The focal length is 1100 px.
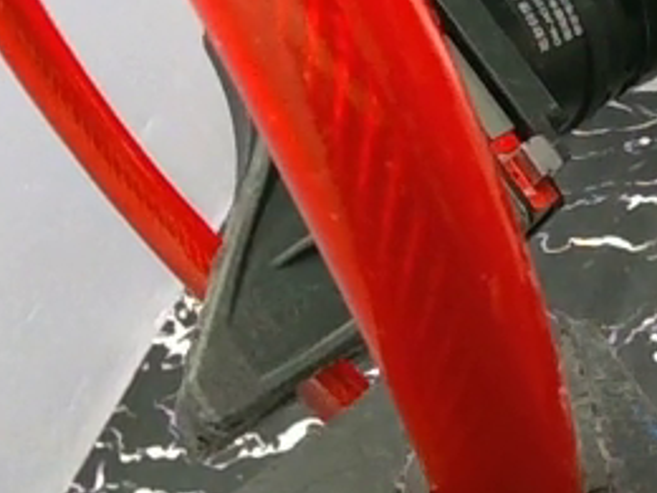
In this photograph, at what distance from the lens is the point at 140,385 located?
2.871 ft

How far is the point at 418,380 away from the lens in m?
0.084

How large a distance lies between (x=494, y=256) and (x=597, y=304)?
0.642m

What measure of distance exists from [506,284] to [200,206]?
875mm

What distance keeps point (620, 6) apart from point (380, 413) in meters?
0.214

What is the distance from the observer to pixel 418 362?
0.273 ft

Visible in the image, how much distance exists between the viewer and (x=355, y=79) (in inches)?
2.90

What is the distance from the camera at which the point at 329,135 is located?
7.5cm

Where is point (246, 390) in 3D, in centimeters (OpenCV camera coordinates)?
(-1.5, 2.9, 23.0)

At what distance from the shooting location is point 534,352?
8.4cm

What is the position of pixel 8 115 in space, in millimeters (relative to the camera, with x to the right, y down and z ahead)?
(-216, -92, 808)

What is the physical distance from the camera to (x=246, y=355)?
0.764 ft

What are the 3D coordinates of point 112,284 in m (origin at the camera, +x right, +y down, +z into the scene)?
(-0.159, 0.028, 0.880)

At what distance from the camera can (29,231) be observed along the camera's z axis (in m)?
0.825

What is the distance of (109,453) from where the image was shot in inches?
33.24
